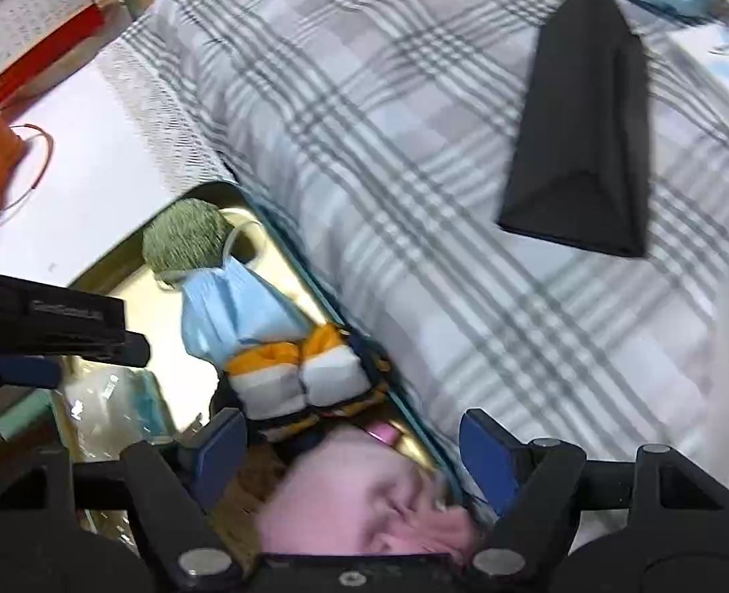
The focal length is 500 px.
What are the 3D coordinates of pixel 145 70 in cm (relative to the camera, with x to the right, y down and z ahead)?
(-25.9, -26.8, 51.3)

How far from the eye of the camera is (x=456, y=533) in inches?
8.11

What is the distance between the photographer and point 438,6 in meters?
0.31

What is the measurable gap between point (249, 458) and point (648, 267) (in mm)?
225

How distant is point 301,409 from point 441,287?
91 millimetres

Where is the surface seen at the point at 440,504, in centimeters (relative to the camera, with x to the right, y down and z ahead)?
(3.7, 10.0, 22.5)

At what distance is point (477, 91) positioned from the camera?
0.28 meters

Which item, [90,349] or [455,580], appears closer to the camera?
[455,580]

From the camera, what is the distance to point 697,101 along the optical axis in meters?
0.23

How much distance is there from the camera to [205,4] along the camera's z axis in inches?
17.03

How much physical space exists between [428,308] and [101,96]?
21.16 inches

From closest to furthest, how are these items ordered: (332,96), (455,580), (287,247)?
(455,580) → (332,96) → (287,247)

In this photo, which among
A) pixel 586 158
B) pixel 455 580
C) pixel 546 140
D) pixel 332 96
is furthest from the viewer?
pixel 332 96

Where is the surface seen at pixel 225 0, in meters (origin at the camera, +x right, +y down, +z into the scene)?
(-0.134, -0.288, 0.415)

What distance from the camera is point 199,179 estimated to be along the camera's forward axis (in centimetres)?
40.4

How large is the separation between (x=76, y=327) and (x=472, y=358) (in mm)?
166

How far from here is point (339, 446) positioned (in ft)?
0.81

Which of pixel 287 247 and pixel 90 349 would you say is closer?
pixel 90 349

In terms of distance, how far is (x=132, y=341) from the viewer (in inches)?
8.62

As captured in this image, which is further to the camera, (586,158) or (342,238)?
(342,238)

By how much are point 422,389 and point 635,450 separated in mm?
107

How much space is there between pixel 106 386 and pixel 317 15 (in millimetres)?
312

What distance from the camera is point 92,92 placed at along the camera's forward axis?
21.59 inches
